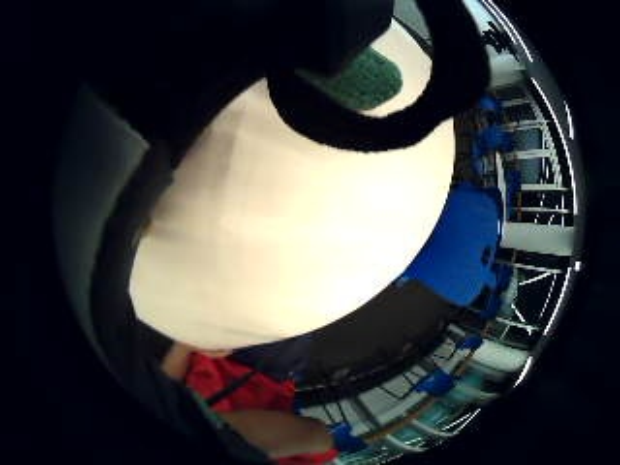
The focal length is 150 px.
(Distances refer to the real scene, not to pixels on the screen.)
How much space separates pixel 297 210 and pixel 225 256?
88mm

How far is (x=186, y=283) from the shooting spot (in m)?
0.118

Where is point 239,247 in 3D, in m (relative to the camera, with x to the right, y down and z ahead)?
(-0.075, 0.023, 0.135)

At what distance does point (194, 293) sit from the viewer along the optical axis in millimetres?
122

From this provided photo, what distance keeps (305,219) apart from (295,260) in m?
0.045

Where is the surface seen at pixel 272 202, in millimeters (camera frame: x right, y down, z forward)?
(-42, -21, 139)

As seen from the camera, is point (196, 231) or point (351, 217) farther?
point (351, 217)

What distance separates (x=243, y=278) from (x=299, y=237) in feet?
0.244

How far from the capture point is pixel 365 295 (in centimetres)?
19.9

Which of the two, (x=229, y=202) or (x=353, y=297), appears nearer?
(x=229, y=202)

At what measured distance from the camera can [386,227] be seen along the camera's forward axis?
193 millimetres

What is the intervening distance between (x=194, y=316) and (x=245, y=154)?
0.199 meters

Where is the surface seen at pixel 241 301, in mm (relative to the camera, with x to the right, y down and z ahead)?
(-83, 87, 141)

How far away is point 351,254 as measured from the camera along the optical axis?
0.585 ft

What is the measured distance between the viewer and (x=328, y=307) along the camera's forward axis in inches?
7.05

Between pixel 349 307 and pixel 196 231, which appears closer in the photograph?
pixel 196 231

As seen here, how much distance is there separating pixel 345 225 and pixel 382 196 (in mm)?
68

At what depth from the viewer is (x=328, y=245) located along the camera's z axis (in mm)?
166

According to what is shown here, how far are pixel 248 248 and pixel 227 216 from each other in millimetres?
39

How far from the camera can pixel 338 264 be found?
0.570ft

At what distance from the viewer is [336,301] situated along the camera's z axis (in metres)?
0.182
